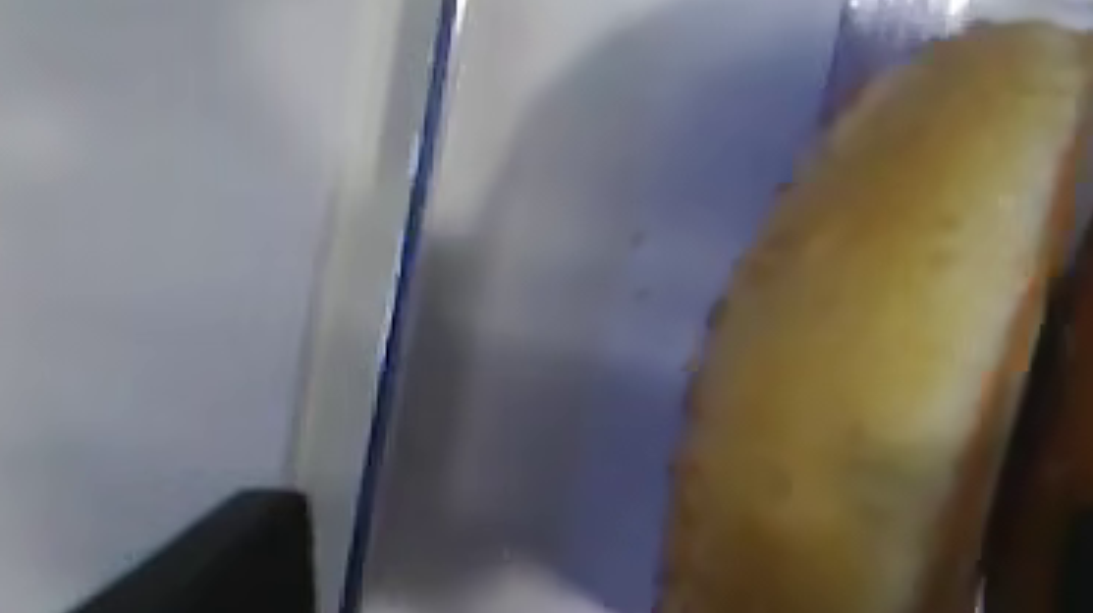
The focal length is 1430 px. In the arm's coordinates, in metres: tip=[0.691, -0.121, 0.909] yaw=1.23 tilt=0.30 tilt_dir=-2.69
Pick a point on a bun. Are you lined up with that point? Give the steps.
Bun: pixel (864, 361)
Going straight down, the gripper lands at: (701, 575)
Gap right in the image ≈ 0.013 m
Gap up in the image ≈ 0.020 m
Image right, in the arm's axes = (cos(yaw), sin(yaw)) = (cos(1.23), sin(1.23)) = (0.334, 0.942)
Image up, in the arm's axes = (-sin(yaw), cos(yaw)) = (-0.942, 0.334)
Move = gap right × image right + gap up × image up = 0.013 × (0.334, 0.942) + 0.020 × (-0.942, 0.334) = (-0.014, 0.019) m
New position = tip + move = (0.691, -0.121) + (-0.014, 0.019) = (0.677, -0.102) m
Distance to move = √((-0.014)² + 0.019²) = 0.024 m
Lined up (within 0.02 m)? 0.024 ≥ 0.02, so no
